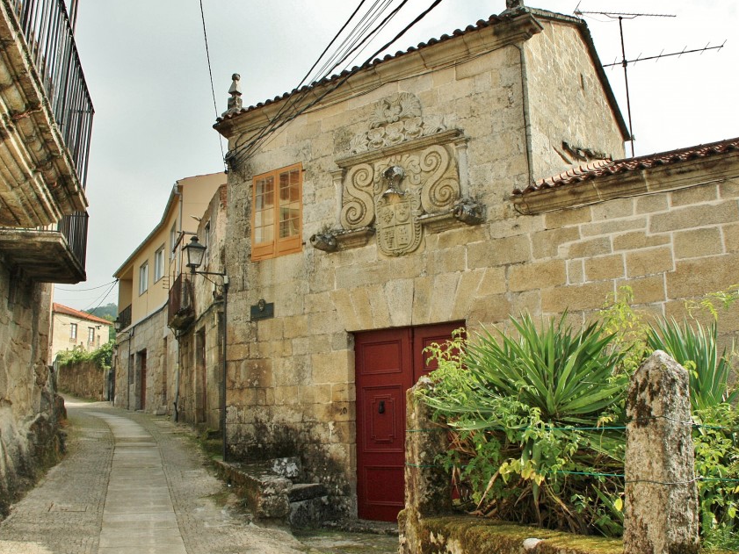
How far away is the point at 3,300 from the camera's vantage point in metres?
7.73

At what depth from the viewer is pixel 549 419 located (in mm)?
3487

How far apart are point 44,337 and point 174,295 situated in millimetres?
7583

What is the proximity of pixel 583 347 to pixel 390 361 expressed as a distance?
532 centimetres

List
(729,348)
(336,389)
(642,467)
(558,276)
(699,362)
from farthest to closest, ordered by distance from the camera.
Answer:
(336,389) > (558,276) > (729,348) > (699,362) > (642,467)

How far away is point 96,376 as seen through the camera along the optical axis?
30356 mm

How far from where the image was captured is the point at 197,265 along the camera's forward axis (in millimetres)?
10846

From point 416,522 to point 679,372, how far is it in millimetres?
1828

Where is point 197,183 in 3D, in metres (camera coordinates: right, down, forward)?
(-4.88, -2.66, 20.04)

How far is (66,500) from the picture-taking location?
7.81 metres

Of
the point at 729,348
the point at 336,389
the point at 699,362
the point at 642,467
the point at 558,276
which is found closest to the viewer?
the point at 642,467

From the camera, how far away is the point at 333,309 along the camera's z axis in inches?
361

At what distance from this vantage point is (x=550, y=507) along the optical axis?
3444mm

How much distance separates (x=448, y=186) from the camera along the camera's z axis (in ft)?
27.5

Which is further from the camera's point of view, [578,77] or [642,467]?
[578,77]

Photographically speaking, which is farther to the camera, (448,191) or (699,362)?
(448,191)

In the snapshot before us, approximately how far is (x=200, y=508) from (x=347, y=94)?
5525 millimetres

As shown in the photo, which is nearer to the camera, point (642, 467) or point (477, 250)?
point (642, 467)

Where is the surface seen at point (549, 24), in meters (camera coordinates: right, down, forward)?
(2.31, -3.24, 9.11)

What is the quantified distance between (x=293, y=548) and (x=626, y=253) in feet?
14.4

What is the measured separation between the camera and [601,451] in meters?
3.22

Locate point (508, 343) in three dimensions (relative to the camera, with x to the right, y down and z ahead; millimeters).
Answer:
(759, 365, 3885)

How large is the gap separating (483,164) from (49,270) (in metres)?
5.36
